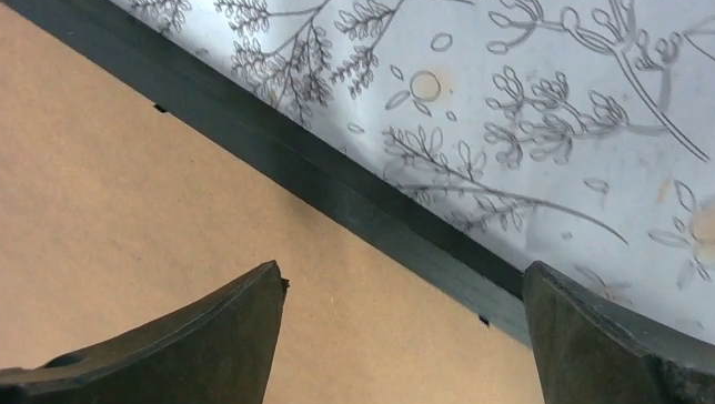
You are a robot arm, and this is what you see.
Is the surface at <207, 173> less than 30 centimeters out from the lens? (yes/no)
Yes.
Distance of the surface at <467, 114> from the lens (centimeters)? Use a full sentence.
From the viewpoint of this photo, the surface at <467, 114> is 14.2 centimeters away.
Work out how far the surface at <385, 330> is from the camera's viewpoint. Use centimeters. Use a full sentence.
The surface at <385, 330> has a depth from the camera of 18.3 centimeters.
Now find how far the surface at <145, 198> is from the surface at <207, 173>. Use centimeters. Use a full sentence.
The 3D distance between the surface at <207, 173> and the surface at <145, 198> comes to 3.6 centimeters.
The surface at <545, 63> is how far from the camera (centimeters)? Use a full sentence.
The z-distance from the camera to the surface at <545, 63> is 12.8 centimeters.
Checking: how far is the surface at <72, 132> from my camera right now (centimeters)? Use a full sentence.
The picture puts the surface at <72, 132> at a depth of 20.1 centimeters.
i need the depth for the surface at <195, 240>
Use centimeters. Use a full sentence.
The surface at <195, 240> has a depth from the camera of 19.8 centimeters.
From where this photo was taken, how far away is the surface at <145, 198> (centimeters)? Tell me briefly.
The depth of the surface at <145, 198> is 20.0 centimeters.
